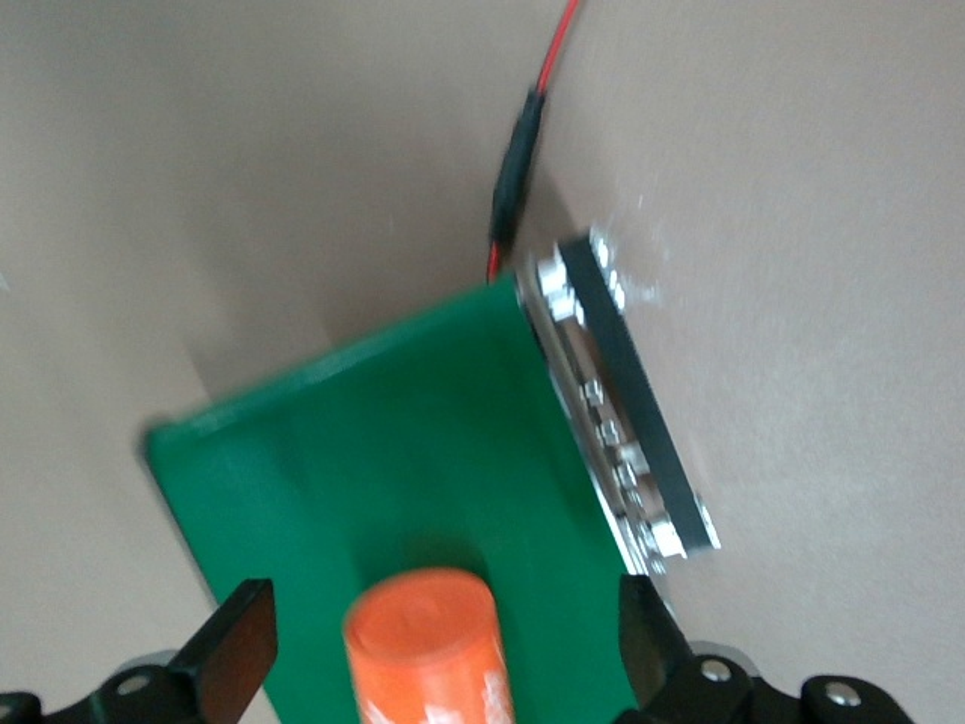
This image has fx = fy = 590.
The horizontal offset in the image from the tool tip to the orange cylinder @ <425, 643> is 0.008 m left.
